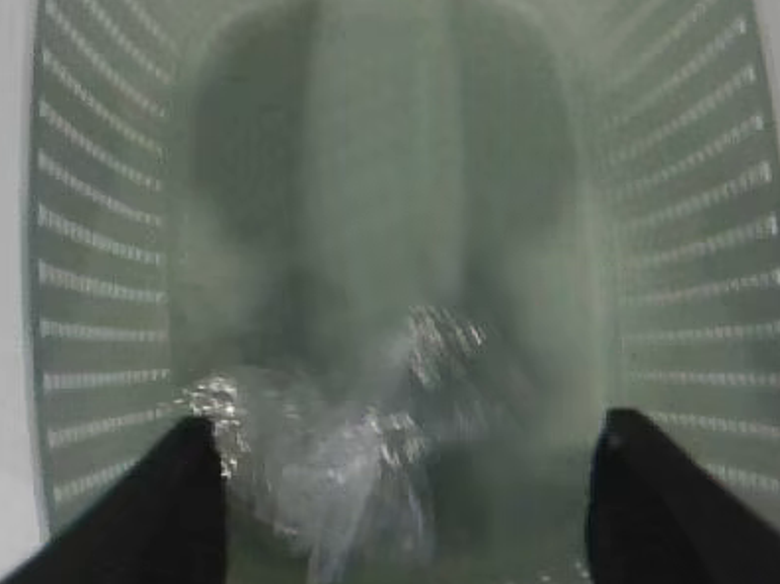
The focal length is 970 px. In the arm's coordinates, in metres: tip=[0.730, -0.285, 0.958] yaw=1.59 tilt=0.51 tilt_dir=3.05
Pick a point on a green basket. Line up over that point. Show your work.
Green basket: pixel (707, 99)
Going straight down, the gripper lands at: (359, 372)
Gap right in the picture ≈ 0.083 m
Gap up in the picture ≈ 0.067 m
Picture right, in the arm's axes = (cos(yaw), sin(yaw)) = (cos(1.59), sin(1.59)) = (-0.019, 1.000)
Picture up, in the arm's axes = (-sin(yaw), cos(yaw)) = (-1.000, -0.019)
Move = gap right * picture right + gap up * picture up = 0.083 * (-0.019, 1.000) + 0.067 * (-1.000, -0.019) = (-0.069, 0.082) m
New position = tip + move = (0.730, -0.285) + (-0.069, 0.082) = (0.661, -0.203) m
Distance to move = sqrt((-0.069)^2 + 0.082^2) = 0.107 m
Lined up already (within 0.02 m)? 0.107 >= 0.02, so no
